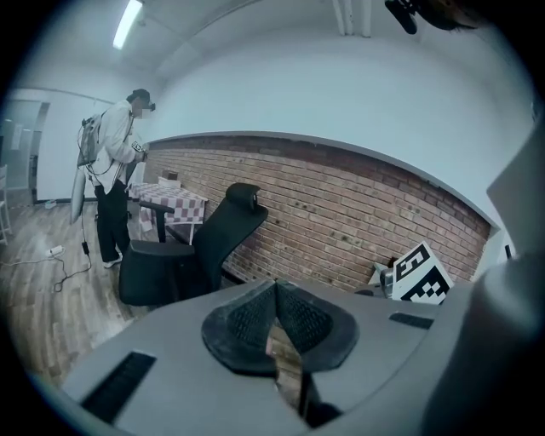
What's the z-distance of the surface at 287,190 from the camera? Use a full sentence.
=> The image puts the surface at 287,190 at a depth of 37.4in.
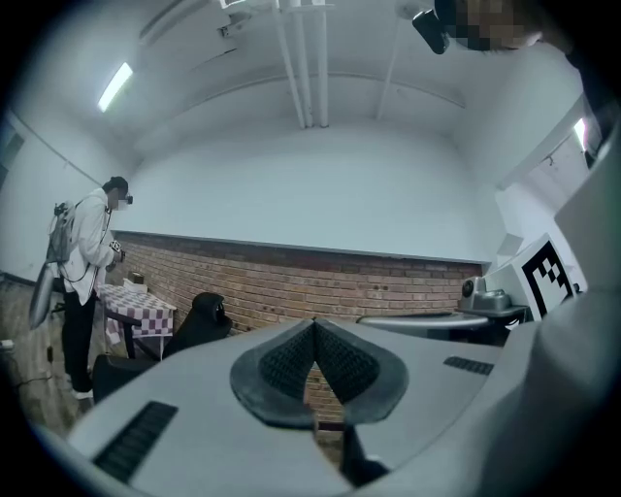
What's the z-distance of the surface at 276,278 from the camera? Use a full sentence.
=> The image puts the surface at 276,278 at a depth of 41.3in.
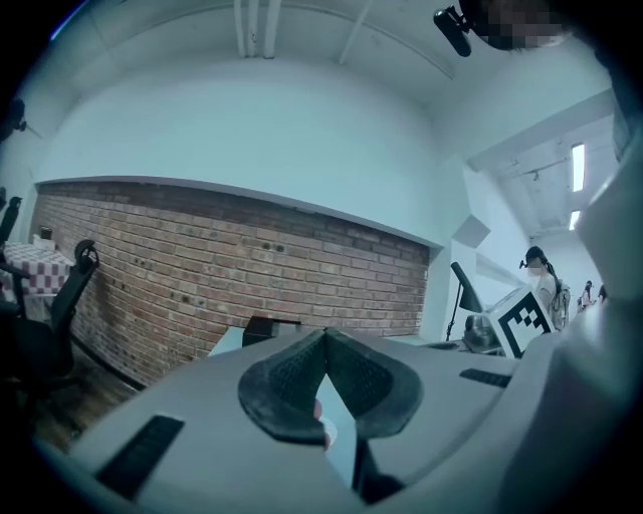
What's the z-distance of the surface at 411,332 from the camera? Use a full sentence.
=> The image puts the surface at 411,332 at a depth of 36.3in.
